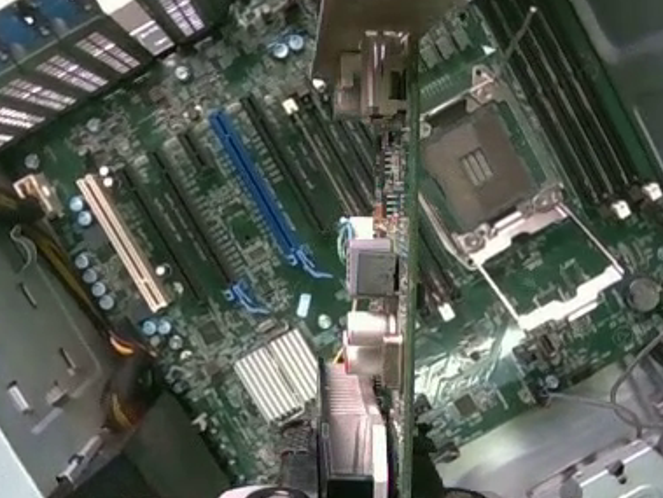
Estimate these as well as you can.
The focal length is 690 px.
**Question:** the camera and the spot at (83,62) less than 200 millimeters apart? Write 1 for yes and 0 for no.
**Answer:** 0

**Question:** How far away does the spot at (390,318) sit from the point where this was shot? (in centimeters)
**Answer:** approx. 13.7 centimeters

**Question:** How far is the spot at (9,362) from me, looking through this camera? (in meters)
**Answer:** approx. 0.292 meters

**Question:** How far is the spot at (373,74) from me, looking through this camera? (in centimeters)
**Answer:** approx. 12.4 centimeters

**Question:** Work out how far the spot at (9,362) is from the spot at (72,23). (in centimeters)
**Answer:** approx. 14.6 centimeters

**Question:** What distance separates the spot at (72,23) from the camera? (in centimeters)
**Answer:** approx. 28.0 centimeters

